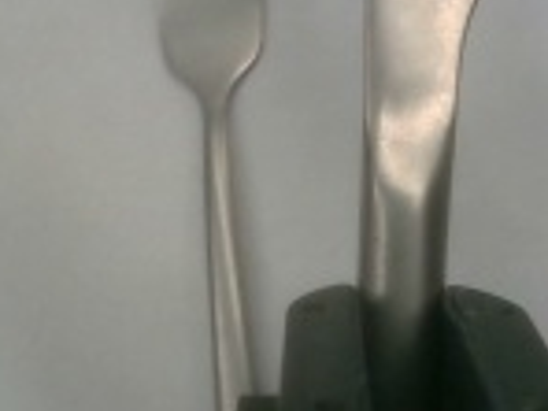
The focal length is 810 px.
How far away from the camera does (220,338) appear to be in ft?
0.56

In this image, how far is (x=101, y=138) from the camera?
0.18 metres

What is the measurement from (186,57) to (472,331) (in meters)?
0.12

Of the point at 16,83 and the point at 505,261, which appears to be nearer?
the point at 505,261

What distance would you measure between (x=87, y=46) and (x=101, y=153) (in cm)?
2.6

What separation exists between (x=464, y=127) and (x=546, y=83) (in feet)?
0.06

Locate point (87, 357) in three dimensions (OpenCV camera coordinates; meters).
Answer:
(-0.040, 0.033, 0.174)

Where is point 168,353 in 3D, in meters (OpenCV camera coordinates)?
(-0.022, 0.032, 0.171)

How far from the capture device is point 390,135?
9.0cm

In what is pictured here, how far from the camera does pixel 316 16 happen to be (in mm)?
183

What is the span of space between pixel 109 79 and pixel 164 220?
1.40 inches

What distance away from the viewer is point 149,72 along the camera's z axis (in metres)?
0.19

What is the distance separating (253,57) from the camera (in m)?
0.18

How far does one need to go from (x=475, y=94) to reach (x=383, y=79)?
8.8cm

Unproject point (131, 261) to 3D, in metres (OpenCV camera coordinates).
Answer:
(-0.031, 0.012, 0.177)

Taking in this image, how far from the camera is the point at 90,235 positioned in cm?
18.0

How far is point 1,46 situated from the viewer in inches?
7.67

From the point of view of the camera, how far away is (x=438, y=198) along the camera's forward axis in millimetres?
90

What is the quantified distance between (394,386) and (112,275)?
101mm
